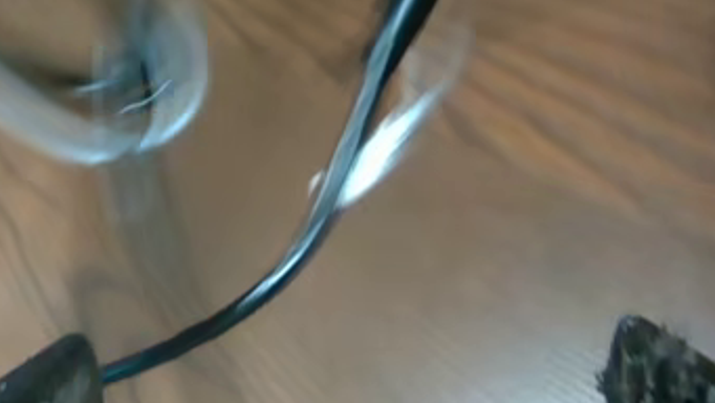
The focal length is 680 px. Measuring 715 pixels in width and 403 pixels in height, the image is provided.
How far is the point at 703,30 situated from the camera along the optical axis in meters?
0.246

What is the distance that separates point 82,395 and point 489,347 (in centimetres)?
21.8

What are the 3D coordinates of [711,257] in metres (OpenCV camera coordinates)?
(0.120, 0.018, 0.236)

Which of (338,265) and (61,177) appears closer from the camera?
(338,265)

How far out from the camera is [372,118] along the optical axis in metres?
0.346

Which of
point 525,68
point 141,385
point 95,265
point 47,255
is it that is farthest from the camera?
point 47,255

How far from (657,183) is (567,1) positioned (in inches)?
3.41

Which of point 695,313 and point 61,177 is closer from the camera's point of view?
point 695,313

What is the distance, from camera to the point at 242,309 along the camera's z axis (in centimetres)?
38.9

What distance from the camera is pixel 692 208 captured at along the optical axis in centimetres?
24.2

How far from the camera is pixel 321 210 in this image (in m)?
0.360

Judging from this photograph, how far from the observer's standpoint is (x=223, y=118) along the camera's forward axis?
1.408 ft

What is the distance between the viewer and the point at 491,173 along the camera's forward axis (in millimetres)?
296

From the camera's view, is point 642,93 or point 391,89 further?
point 391,89

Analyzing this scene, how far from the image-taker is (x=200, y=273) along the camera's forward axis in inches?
16.62

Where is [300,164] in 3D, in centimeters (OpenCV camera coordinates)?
(-3.2, -2.1, 37.7)

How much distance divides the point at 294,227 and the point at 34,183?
344 millimetres

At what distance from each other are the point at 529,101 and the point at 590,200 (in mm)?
50

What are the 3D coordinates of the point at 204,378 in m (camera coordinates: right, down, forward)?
(-0.090, 0.103, 0.404)

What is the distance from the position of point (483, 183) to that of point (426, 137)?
39 millimetres

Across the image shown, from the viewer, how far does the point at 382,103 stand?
343 millimetres

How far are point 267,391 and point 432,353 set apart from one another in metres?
0.109

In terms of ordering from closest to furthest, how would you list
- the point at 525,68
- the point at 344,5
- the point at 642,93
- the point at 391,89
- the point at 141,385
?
the point at 642,93, the point at 525,68, the point at 391,89, the point at 344,5, the point at 141,385
